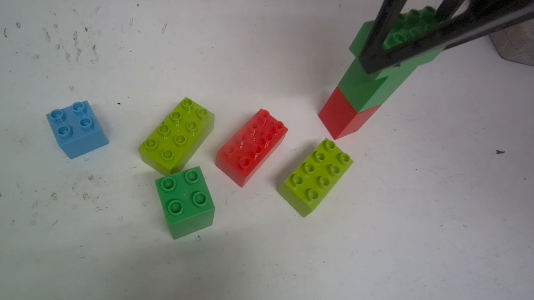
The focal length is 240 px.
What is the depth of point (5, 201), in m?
0.173
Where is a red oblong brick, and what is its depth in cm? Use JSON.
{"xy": [250, 147], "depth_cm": 20.0}
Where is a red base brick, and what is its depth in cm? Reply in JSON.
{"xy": [339, 115], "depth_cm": 22.3}
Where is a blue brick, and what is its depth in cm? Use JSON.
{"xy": [76, 130], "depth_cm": 18.3}
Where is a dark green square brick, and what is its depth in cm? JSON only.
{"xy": [185, 199], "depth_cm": 15.3}
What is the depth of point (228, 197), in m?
0.200
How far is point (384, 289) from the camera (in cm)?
18.7
